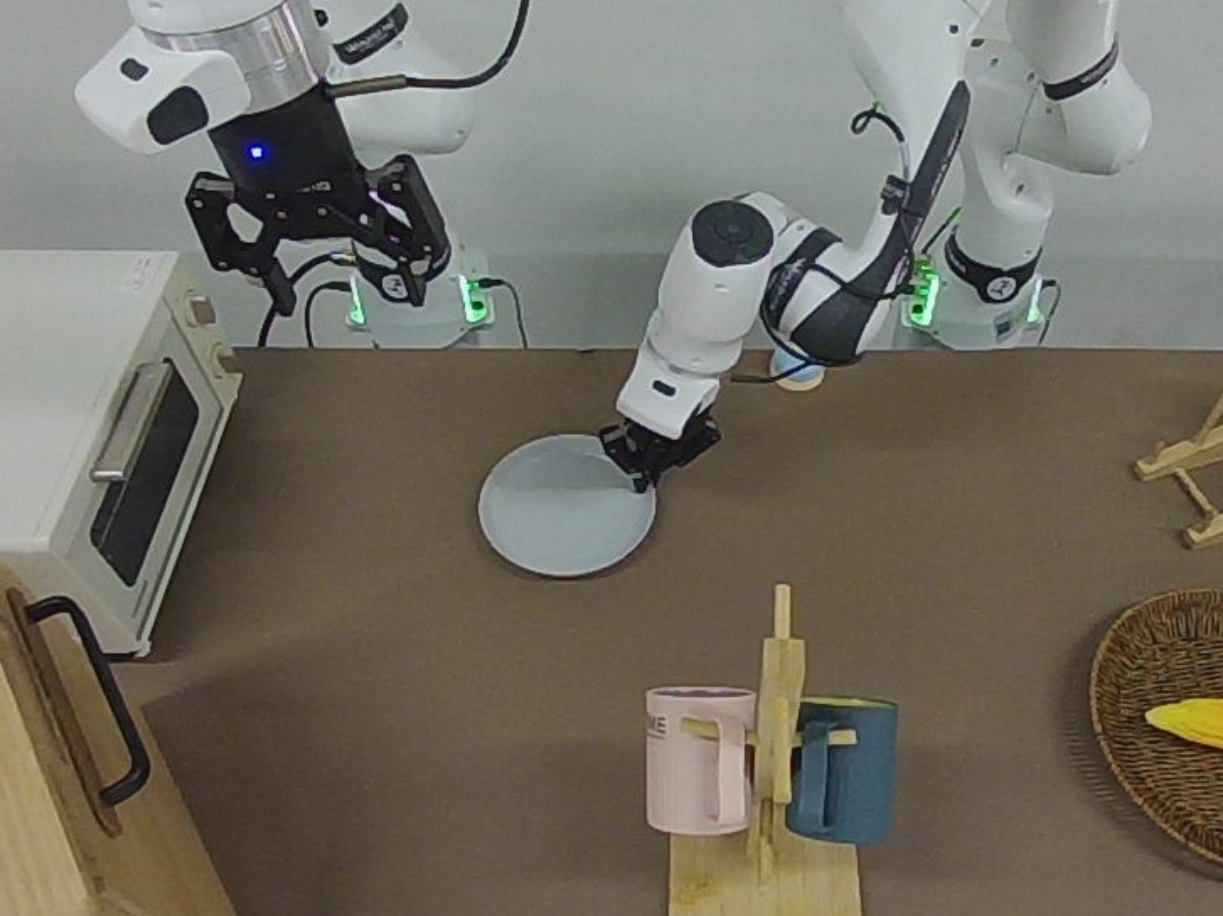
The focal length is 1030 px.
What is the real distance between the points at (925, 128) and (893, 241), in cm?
9.3
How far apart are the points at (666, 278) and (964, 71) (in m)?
0.301
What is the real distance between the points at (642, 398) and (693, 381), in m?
0.048
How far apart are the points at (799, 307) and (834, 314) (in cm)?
3.3
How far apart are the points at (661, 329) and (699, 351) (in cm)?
4.1
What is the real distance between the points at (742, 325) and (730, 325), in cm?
1.4
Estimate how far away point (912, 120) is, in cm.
85.4
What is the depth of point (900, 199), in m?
0.875
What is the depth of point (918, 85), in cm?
84.3
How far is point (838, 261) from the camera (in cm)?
89.9
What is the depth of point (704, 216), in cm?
84.7
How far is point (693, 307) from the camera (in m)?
0.859
